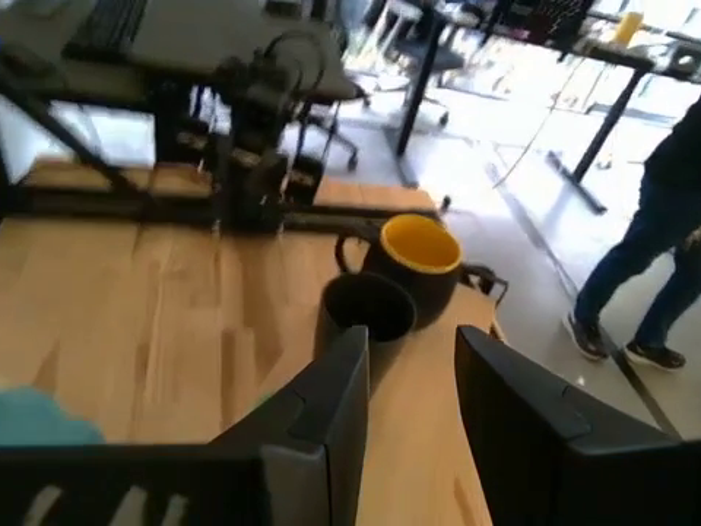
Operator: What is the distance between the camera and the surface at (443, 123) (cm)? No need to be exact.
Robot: 373 centimetres.
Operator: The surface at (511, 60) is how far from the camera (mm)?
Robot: 3817 millimetres.
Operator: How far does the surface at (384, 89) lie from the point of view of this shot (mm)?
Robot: 3580 millimetres.
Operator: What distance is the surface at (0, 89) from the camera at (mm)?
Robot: 622 millimetres.
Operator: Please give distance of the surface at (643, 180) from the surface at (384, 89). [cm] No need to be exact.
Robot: 228 centimetres.
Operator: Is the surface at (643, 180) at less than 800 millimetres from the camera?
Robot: Nope.
